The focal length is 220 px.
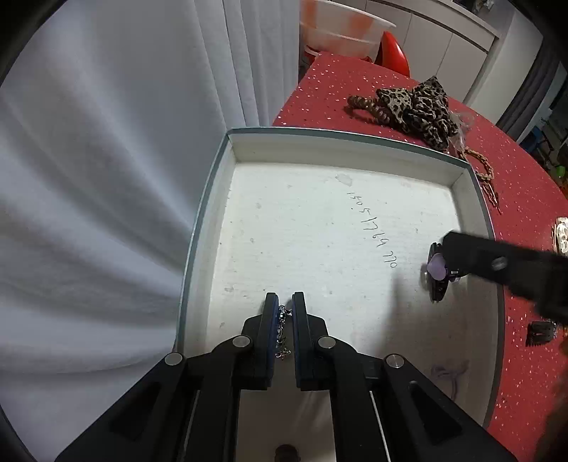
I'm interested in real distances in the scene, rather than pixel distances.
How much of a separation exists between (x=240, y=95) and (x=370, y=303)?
0.52 m

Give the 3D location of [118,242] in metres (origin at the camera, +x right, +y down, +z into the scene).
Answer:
(-0.282, -0.001, 0.291)

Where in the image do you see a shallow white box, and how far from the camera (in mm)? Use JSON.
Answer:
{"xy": [227, 149], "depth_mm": 145}

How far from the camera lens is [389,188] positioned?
159 mm

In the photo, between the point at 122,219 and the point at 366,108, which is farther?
the point at 122,219

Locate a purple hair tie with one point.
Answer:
(449, 377)

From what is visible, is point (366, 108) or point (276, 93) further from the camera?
point (276, 93)

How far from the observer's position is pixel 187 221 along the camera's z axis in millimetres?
438

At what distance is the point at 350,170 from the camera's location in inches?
6.47

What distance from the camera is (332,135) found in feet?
0.47

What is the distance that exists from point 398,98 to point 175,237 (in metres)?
0.46

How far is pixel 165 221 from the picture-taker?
0.36 m

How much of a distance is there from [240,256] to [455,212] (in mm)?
187

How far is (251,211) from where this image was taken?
15.4 centimetres

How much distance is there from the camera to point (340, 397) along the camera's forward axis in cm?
5.2

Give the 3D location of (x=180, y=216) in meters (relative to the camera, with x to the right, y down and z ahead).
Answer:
(-0.214, -0.054, 0.407)

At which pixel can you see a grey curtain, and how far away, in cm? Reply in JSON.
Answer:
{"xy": [107, 178], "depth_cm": 20.8}

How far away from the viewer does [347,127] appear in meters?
0.19

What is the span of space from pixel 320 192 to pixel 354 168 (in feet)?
0.13

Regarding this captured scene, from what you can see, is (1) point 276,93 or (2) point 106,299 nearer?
(2) point 106,299
